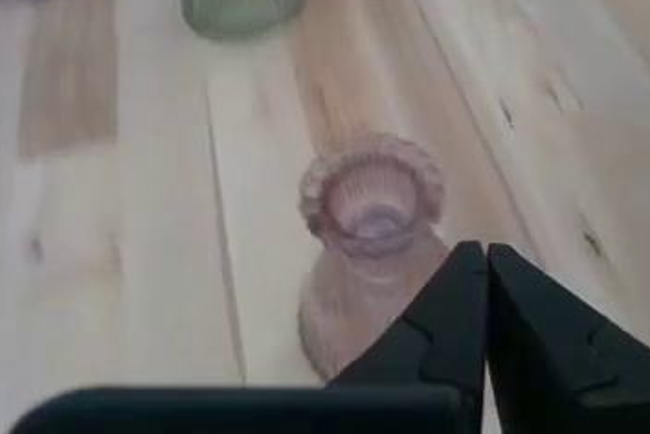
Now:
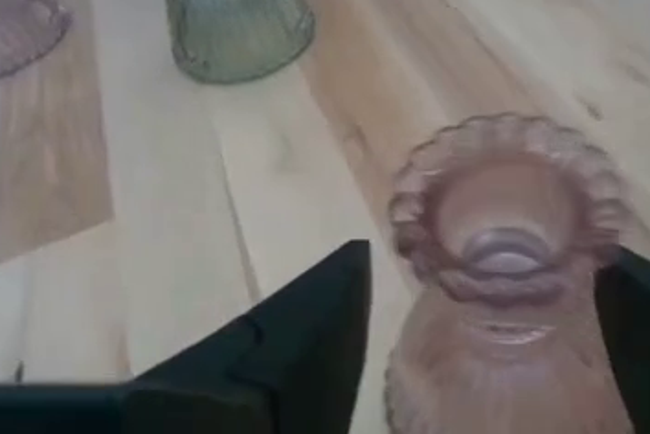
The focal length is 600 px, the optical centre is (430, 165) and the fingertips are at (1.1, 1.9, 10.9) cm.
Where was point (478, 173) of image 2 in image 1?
[365, 170]
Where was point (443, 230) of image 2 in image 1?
[337, 199]
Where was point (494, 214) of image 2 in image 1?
[374, 195]
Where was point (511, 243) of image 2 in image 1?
[381, 214]
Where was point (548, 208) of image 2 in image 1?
[407, 196]
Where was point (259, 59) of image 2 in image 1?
[251, 23]
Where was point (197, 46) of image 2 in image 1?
[201, 4]
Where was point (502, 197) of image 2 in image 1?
[380, 184]
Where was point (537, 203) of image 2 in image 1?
[401, 192]
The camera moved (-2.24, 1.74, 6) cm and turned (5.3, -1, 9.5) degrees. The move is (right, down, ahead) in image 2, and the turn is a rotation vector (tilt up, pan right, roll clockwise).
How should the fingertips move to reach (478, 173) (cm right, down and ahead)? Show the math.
Same point in image 1: (365, 170)
Lens distortion: small
Corrected for the turn = (365, 170) rotated by (-5.3, 1, -9.5) degrees = (382, 235)
Parallax in x = 382 - 478 = -96 px
Pixels from centre = 382 - 430 = -48 px
Depth = (focal length · move right - pixels from centre · move ahead) / parallax = (600 · (-2.24) - (-48) · 6) / (-96) = (-1344 - (-288)) / (-96) = -1056 / (-96) = 11.0 cm
Right of the camera = (x - centre x) · depth / focal length = (478 - 430) · 11.0 / 600 = 0.9 cm
Down from the camera = (y - centre y) · depth / focal length = (173 - 165) · 11.0 / 600 = 0.1 cm
Offset = (right, down, depth) - fingertips = (0.9, 0.1, 11.0) - (1.1, 1.9, 10.9) = (-0.2, -1.8, 0.1) cm
Is that point where the fingertips would close? maybe
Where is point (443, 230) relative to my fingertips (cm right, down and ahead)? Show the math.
Same point in image 1: (337, 199)
Lens distortion: small
Corrected for the turn = (337, 199) rotated by (-5.3, 1, -9.5) degrees = (358, 269)
Parallax in x = 358 - 443 = -85 px
Pixels from centre = 358 - 430 = -72 px
Depth = (focal length · move right - pixels from centre · move ahead) / parallax = (600 · (-2.24) - (-72) · 6) / (-85) = (-1344 - (-432)) / (-85) = -912 / (-85) = 10.7 cm
Right of the camera = (x - centre x) · depth / focal length = (443 - 430) · 10.7 / 600 = 0.2 cm
Down from the camera = (y - centre y) · depth / focal length = (230 - 165) · 10.7 / 600 = 1.2 cm
Offset = (right, down, depth) - fingertips = (0.2, 1.2, 10.7) - (1.1, 1.9, 10.9) = (-0.9, -0.7, -0.2) cm
Is that point where the fingertips would close? yes
